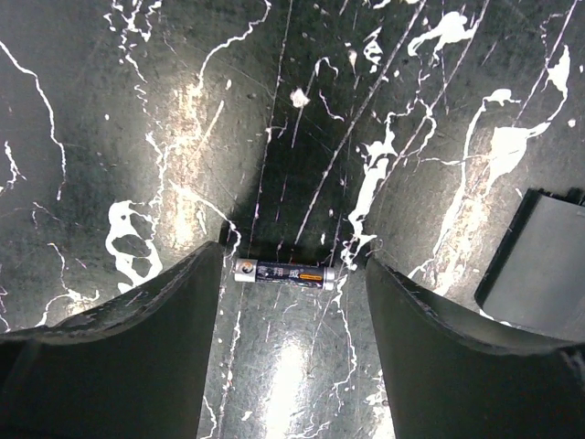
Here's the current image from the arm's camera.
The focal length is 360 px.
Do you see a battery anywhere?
yep
